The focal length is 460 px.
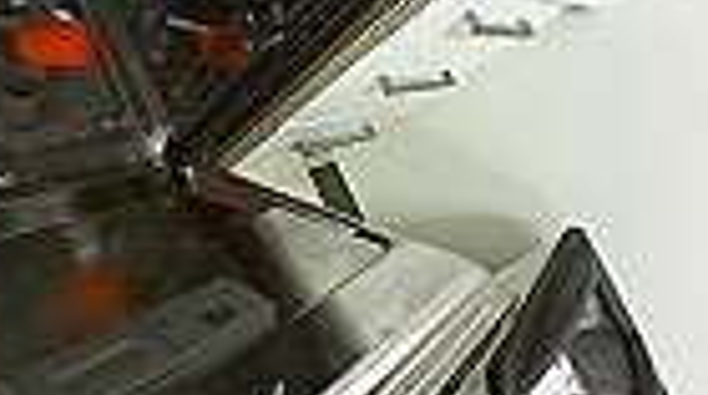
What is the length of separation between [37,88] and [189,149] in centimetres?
26.3

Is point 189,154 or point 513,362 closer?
point 513,362

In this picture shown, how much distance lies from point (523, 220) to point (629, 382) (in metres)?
0.378

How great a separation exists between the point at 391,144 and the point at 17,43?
820 millimetres

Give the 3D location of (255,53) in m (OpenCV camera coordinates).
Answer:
(-0.147, -0.214, 0.684)

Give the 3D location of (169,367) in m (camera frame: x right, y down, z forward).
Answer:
(-0.136, 0.125, 0.333)

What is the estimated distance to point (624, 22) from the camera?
0.843 meters

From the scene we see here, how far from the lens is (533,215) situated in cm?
103.3

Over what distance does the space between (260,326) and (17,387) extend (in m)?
0.174

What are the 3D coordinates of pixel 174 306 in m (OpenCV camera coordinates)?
(-0.158, 0.096, 0.400)

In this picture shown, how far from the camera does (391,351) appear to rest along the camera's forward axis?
37.7 cm

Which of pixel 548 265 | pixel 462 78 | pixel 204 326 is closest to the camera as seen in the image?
pixel 204 326

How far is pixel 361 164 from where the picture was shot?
1.317m

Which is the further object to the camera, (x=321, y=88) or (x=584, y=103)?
(x=584, y=103)

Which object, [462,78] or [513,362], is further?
[462,78]

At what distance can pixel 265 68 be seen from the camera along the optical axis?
2.281ft

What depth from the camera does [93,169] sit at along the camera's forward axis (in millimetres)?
795

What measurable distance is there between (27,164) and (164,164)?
0.720ft

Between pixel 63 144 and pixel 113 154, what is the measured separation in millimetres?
80

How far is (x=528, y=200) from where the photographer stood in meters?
1.030

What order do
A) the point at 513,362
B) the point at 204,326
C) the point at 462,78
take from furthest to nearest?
the point at 462,78 > the point at 513,362 > the point at 204,326

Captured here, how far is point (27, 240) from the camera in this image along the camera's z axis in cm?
60.7

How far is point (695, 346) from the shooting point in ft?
2.972
